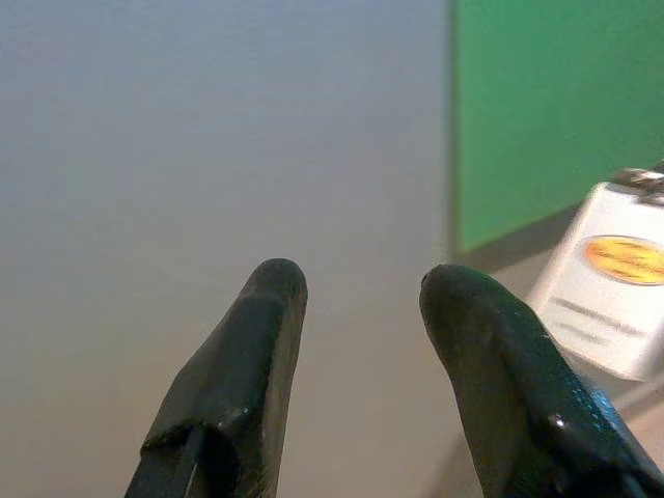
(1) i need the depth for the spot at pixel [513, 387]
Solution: approximately 61 mm
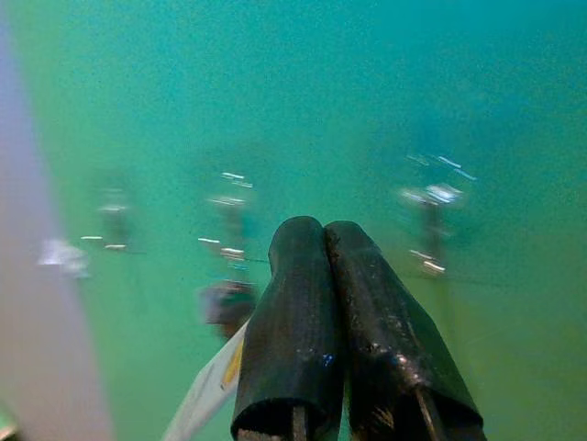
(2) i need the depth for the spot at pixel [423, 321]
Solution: approximately 64 mm
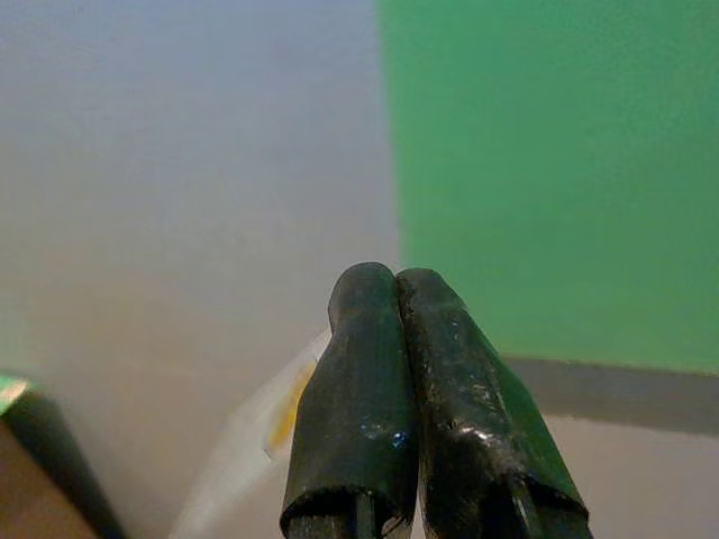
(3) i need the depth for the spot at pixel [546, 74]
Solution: approximately 169 mm
